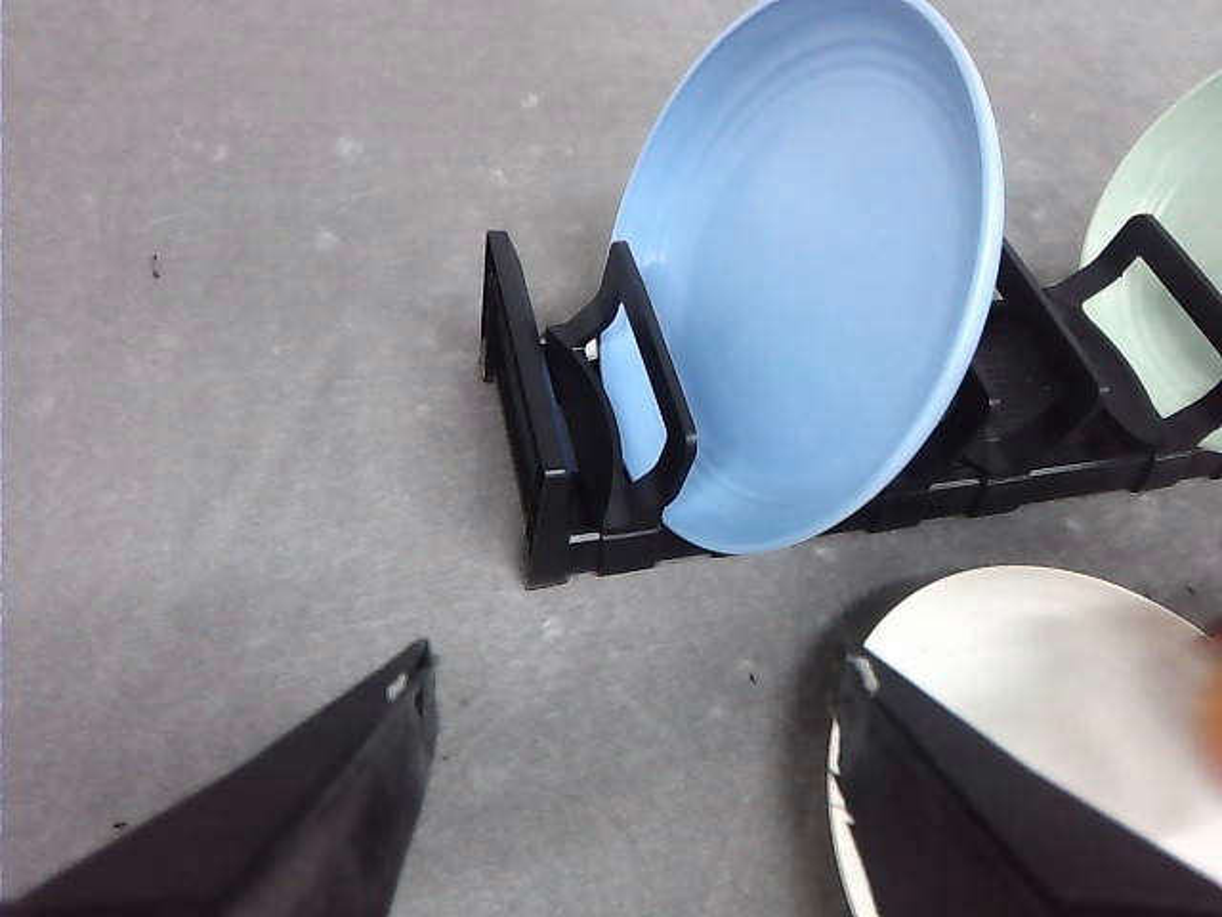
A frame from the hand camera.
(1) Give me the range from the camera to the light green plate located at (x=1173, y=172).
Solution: 17.6 inches
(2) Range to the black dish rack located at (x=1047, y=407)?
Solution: 14.9 inches
